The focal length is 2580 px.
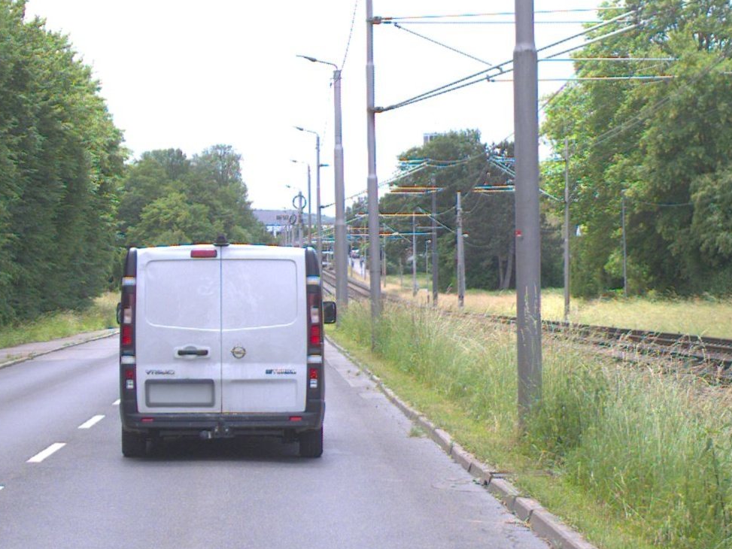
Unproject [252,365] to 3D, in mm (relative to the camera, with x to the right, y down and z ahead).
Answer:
(-975, 784, 22166)

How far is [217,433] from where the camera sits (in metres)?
22.0

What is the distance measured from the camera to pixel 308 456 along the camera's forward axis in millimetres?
22889

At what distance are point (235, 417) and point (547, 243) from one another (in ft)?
10.6

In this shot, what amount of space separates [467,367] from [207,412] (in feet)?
41.4

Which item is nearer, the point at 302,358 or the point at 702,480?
the point at 702,480

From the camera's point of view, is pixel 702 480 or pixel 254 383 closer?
pixel 702 480

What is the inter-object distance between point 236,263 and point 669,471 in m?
6.92

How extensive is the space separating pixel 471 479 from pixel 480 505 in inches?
98.0

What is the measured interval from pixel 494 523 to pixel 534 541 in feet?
3.45

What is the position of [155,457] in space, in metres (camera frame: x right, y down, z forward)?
(-1.86, 1.60, 22.68)

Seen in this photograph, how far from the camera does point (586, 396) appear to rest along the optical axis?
69.0ft

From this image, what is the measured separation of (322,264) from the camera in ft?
73.3

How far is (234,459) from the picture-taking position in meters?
22.3

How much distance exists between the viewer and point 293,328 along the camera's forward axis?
22220 millimetres

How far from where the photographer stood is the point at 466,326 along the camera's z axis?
3583cm

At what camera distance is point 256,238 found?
2263cm

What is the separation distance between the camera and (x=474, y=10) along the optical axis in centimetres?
5476

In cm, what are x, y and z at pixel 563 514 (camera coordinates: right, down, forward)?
(126, 151, 1639)

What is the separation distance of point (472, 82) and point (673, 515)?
133ft
